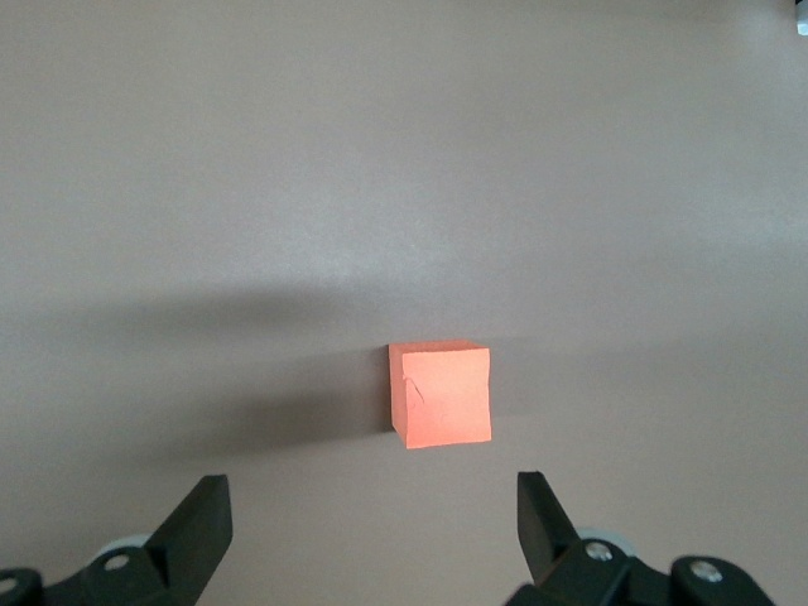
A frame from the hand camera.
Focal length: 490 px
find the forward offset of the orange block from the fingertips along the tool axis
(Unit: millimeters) 147 mm ahead.
